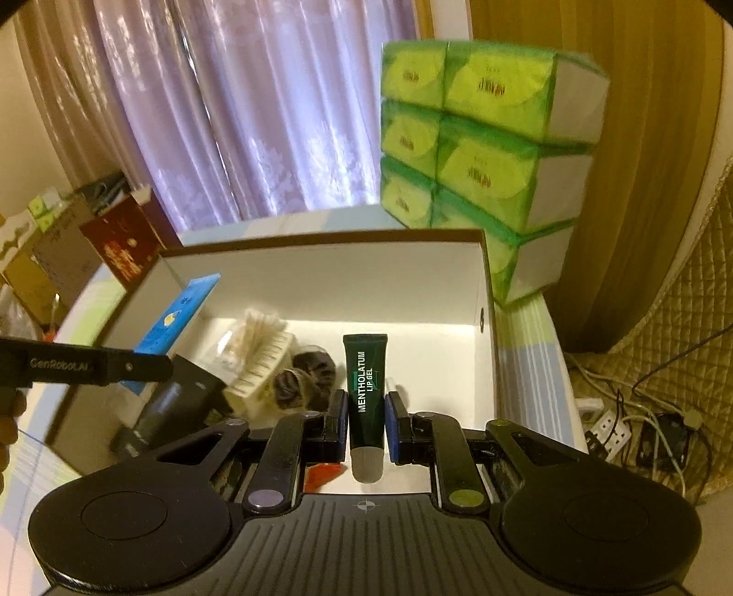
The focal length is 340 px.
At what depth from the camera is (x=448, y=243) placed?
267 mm

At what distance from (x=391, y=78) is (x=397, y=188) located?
152 mm

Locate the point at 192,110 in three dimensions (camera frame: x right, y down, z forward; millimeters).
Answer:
(-675, -806, 1036)

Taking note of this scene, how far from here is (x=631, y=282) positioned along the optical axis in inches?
23.46

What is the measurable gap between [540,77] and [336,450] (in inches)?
11.03

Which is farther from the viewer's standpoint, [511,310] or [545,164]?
[511,310]

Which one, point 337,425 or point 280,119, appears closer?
point 337,425

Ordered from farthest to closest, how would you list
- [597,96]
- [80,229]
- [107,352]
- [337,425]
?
[80,229] > [597,96] > [107,352] > [337,425]

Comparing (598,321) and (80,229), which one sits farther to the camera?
(598,321)

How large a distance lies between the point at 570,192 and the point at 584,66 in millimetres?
126

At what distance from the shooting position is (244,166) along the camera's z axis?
4.089 feet

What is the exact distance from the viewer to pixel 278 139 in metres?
1.20

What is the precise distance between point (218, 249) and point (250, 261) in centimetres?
3.6

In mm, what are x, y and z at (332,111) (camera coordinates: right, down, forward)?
(-119, -758, 1097)

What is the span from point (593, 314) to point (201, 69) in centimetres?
149.0

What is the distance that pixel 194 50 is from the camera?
85.6cm

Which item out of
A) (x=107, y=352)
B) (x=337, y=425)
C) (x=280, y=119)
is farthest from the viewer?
(x=280, y=119)

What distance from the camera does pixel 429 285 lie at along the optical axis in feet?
1.01

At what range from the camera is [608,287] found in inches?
24.41

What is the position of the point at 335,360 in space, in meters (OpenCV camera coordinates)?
(-0.030, 0.043, 0.343)

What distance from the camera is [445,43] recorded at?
25.8cm

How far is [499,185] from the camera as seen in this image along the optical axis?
27.9 centimetres

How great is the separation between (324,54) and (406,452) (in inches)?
50.28
